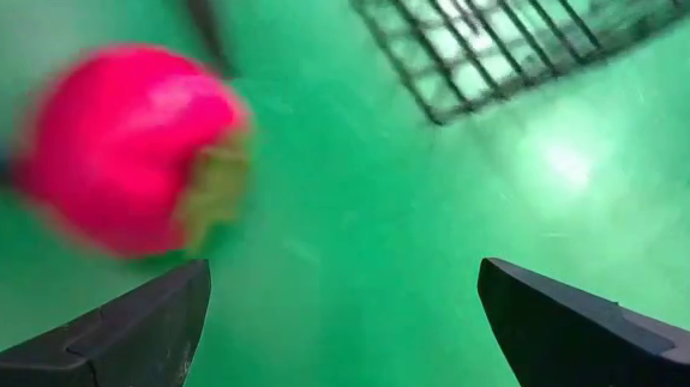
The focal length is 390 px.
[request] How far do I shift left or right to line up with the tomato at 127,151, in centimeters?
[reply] For the tomato at 127,151: 7.1 cm to the left.
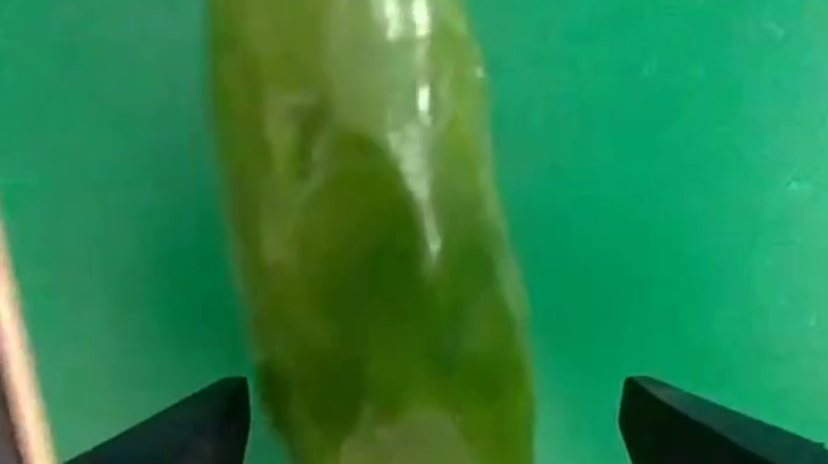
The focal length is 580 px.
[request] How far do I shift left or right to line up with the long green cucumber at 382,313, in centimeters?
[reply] For the long green cucumber at 382,313: 1.4 cm to the left.
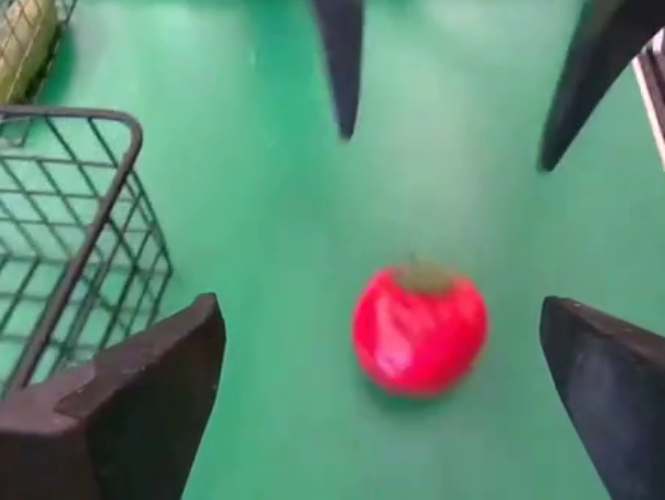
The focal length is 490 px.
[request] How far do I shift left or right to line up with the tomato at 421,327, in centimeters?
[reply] For the tomato at 421,327: 2.6 cm to the right.
